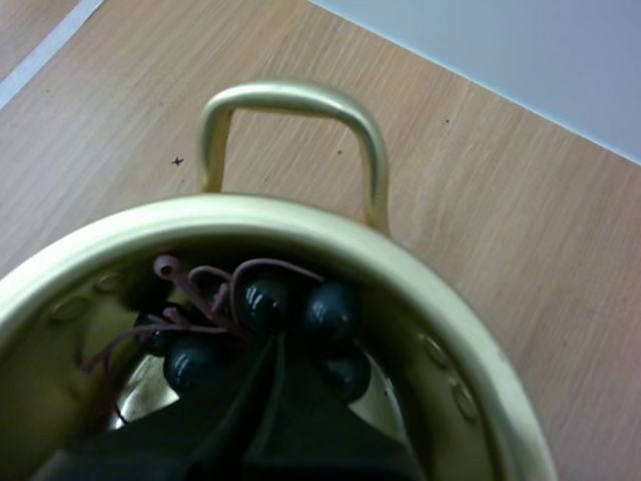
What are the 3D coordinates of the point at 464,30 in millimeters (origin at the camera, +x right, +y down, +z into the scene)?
(72, -111, 200)

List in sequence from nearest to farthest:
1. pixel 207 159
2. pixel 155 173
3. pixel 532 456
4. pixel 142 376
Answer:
pixel 532 456, pixel 207 159, pixel 142 376, pixel 155 173

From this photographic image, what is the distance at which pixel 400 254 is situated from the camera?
9.9 cm

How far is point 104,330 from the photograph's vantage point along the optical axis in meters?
0.128

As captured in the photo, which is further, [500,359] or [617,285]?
[617,285]

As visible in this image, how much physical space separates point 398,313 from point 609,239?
0.128 metres

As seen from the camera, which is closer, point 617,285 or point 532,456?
point 532,456

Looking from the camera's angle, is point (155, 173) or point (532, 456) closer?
point (532, 456)

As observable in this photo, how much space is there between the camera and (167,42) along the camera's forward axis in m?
0.208

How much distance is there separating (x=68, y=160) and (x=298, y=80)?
4.81 inches

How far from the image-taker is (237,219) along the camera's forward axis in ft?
0.333

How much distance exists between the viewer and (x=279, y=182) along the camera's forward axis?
0.606 ft

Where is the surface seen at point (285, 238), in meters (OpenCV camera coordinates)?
(-0.010, -0.001, 0.103)

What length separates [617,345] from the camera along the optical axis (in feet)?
0.526

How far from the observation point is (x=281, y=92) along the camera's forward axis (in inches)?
3.63

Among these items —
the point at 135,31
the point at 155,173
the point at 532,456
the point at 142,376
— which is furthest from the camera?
the point at 135,31

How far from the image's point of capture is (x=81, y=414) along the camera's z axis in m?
0.138

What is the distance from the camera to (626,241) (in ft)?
0.563

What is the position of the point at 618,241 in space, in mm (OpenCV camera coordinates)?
(131, -1, 172)

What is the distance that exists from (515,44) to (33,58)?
0.839ft

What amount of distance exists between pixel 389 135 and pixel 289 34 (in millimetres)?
80

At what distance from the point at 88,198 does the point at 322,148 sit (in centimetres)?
11.5

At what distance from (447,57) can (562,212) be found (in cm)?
9.6
